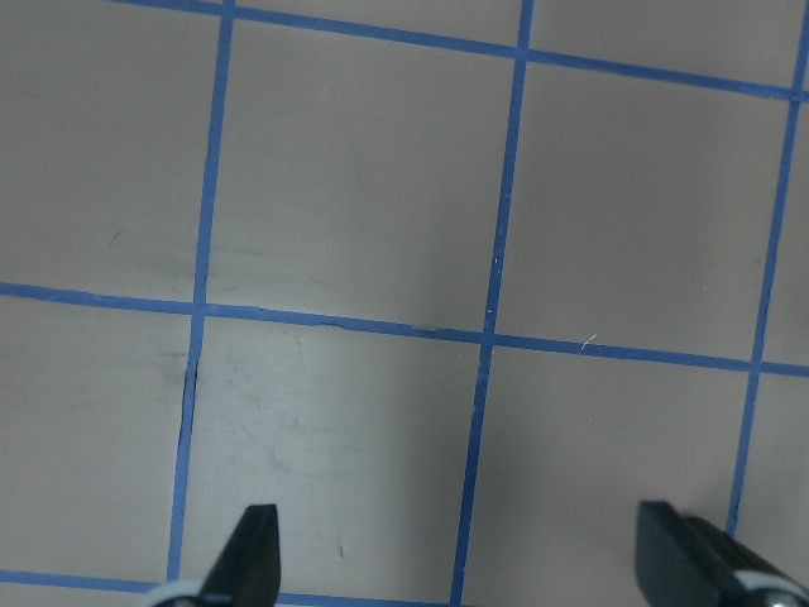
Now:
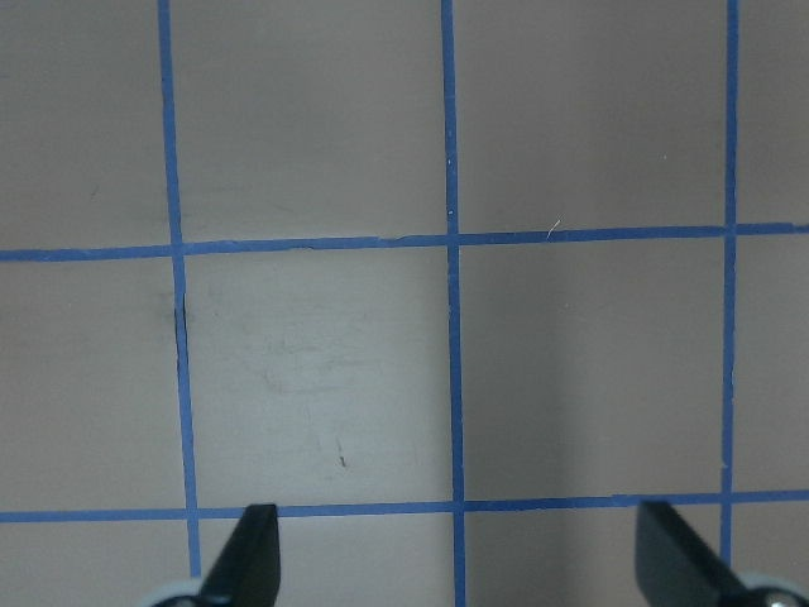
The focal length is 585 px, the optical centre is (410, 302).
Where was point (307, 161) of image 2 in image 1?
[351, 237]
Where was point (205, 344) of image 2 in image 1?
[213, 412]
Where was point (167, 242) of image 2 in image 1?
[189, 299]
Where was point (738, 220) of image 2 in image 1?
[764, 358]
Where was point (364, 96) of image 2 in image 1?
[420, 181]
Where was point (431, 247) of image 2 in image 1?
[465, 343]
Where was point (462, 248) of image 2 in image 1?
[495, 348]
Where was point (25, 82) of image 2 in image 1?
[59, 108]
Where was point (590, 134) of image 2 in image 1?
[637, 254]
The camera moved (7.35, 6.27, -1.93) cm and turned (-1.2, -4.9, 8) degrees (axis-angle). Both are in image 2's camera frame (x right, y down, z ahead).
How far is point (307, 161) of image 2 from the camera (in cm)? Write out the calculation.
In image 1: (351, 237)
Lens distortion: small
With the camera's turn undone = (351, 237) rotated by (1.2, 4.9, -8) degrees = (392, 230)
Disparity in x = 392 − 307 = 85 px
Pixels from centre = 392 − 410 = -18 px
Depth = (focal length × move right − pixels from centre × move ahead) ÷ disparity = (585 × 7.35 − (-18) × (-1.93)) ÷ 85 = (4299.75 − 34.74) ÷ 85 = 4265.01 ÷ 85 = 50.2 cm
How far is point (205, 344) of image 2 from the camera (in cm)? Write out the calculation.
In image 1: (213, 412)
Lens distortion: small
With the camera's turn undone = (213, 412) rotated by (1.2, 4.9, -8) degrees = (284, 419)
Disparity in x = 284 − 205 = 79 px
Pixels from centre = 284 − 410 = -126 px
Depth = (focal length × move right − pixels from centre × move ahead) ÷ disparity = (585 × 7.35 − (-126) × (-1.93)) ÷ 79 = (4299.75 − 243.18) ÷ 79 = 4056.57 ÷ 79 = 51.3 cm
